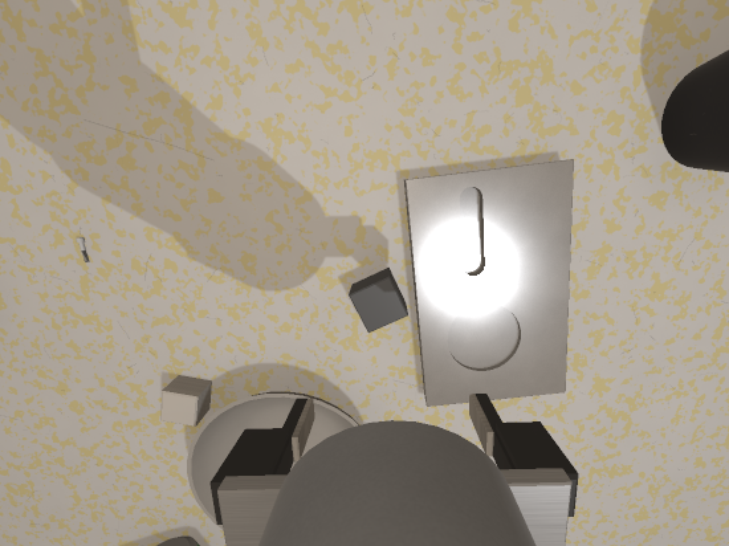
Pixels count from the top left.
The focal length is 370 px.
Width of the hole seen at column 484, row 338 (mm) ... 52
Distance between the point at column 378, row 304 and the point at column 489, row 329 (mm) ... 83
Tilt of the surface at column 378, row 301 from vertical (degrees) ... 90
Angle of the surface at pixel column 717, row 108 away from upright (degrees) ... 7
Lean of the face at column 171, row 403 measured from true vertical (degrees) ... 90
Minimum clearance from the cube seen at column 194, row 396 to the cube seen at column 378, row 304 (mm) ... 133
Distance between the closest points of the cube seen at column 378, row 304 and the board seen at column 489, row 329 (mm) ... 7
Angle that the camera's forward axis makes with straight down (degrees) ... 13
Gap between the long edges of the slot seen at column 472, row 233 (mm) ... 15
